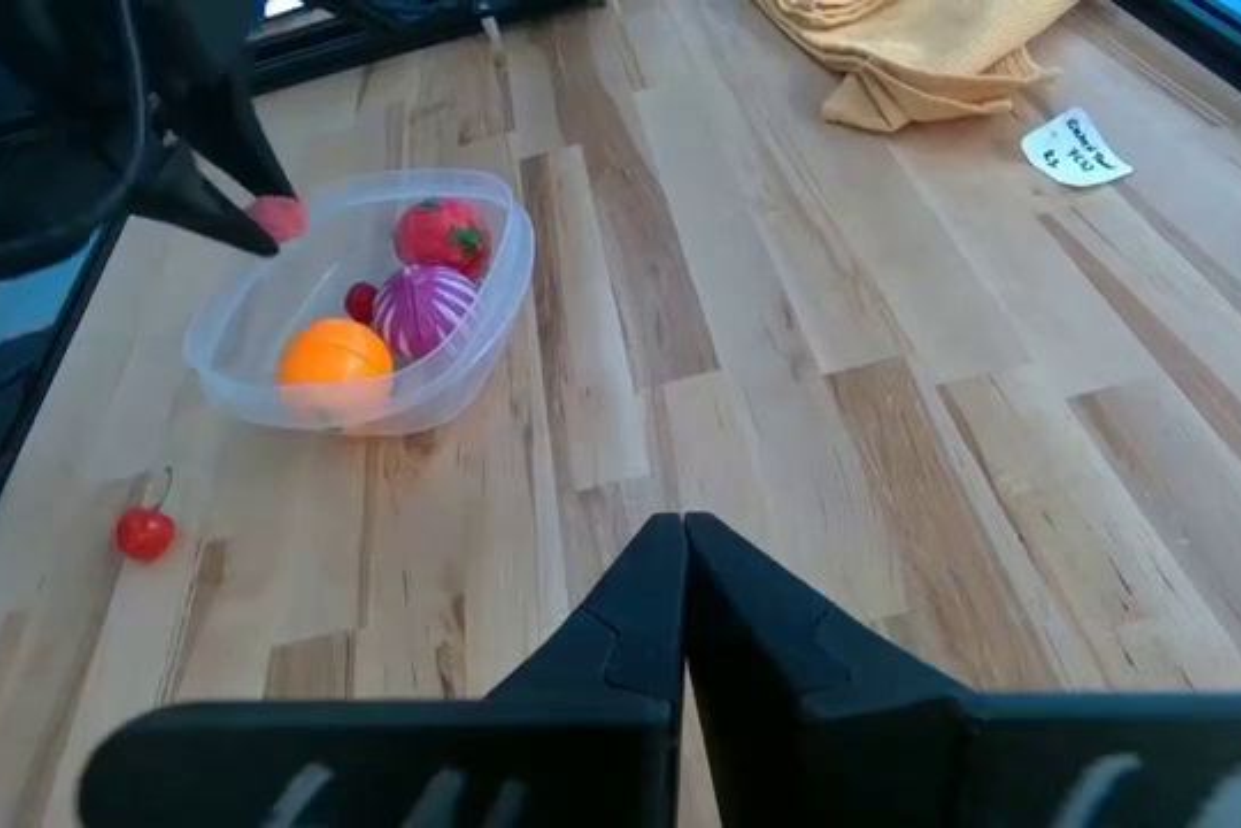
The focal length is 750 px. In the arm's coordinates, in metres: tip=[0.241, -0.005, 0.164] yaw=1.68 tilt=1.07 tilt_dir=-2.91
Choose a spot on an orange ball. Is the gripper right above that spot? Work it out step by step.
Orange ball: pixel (336, 355)
Spot straight below the gripper: (766, 821)
Offset right in the picture ≈ -0.171 m
Offset up in the picture ≈ 0.190 m
Picture right, in the arm's axes = (cos(yaw), sin(yaw)) = (cos(1.68), sin(1.68)) = (-0.109, 0.994)
Picture up, in the arm's axes = (-sin(yaw), cos(yaw)) = (-0.994, -0.109)
Move = offset right × picture right + offset up × picture up = -0.171 × (-0.109, 0.994) + 0.190 × (-0.994, -0.109) = (-0.170, -0.191) m
Goal = tip + move = (0.241, -0.005) + (-0.170, -0.191) = (0.071, -0.196) m
Distance to move = √((-0.170)² + (-0.191)²) = 0.256 m
Lined up (within 0.02 m)? 0.256 ≥ 0.02, so no
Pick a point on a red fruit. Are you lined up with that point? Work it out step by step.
Red fruit: pixel (444, 238)
Spot straight below the gripper: (766, 821)
Offset right in the picture ≈ -0.132 m
Offset up in the picture ≈ 0.272 m
Picture right, in the arm's axes = (cos(yaw), sin(yaw)) = (cos(1.68), sin(1.68)) = (-0.109, 0.994)
Picture up, in the arm's axes = (-sin(yaw), cos(yaw)) = (-0.994, -0.109)
Move = offset right × picture right + offset up × picture up = -0.132 × (-0.109, 0.994) + 0.272 × (-0.994, -0.109) = (-0.256, -0.161) m
Goal = tip + move = (0.241, -0.005) + (-0.256, -0.161) = (-0.015, -0.166) m
Distance to move = √((-0.256)² + (-0.161)²) = 0.302 m
Lined up (within 0.02 m)? 0.302 ≥ 0.02, so no
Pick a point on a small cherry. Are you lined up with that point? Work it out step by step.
Small cherry: pixel (148, 527)
Spot straight below the gripper: (766, 821)
Offset right in the picture ≈ -0.274 m
Offset up in the picture ≈ 0.132 m
Picture right, in the arm's axes = (cos(yaw), sin(yaw)) = (cos(1.68), sin(1.68)) = (-0.109, 0.994)
Picture up, in the arm's axes = (-sin(yaw), cos(yaw)) = (-0.994, -0.109)
Move = offset right × picture right + offset up × picture up = -0.274 × (-0.109, 0.994) + 0.132 × (-0.994, -0.109) = (-0.101, -0.287) m
Goal = tip + move = (0.241, -0.005) + (-0.101, -0.287) = (0.140, -0.292) m
Distance to move = √((-0.101)² + (-0.287)²) = 0.304 m
Lined up (within 0.02 m)? 0.304 ≥ 0.02, so no
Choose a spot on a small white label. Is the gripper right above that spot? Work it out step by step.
Small white label: pixel (1067, 148)
Spot straight below the gripper: (766, 821)
Offset right in the picture ≈ 0.207 m
Offset up in the picture ≈ 0.326 m
Picture right, in the arm's axes = (cos(yaw), sin(yaw)) = (cos(1.68), sin(1.68)) = (-0.109, 0.994)
Picture up, in the arm's axes = (-sin(yaw), cos(yaw)) = (-0.994, -0.109)
Move = offset right × picture right + offset up × picture up = 0.207 × (-0.109, 0.994) + 0.326 × (-0.994, -0.109) = (-0.347, 0.170) m
Goal = tip + move = (0.241, -0.005) + (-0.347, 0.170) = (-0.106, 0.165) m
Distance to move = √((-0.347)² + 0.170²) = 0.386 m
Lined up (within 0.02 m)? 0.386 ≥ 0.02, so no
